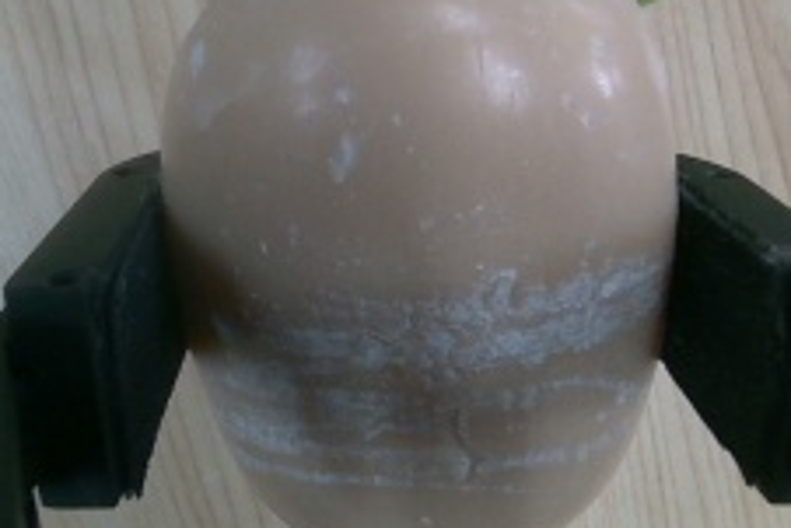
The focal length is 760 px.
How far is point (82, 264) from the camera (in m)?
0.066
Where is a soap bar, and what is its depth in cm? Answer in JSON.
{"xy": [421, 201], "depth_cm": 6.4}
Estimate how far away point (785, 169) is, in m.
0.183
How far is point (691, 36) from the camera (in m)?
0.173
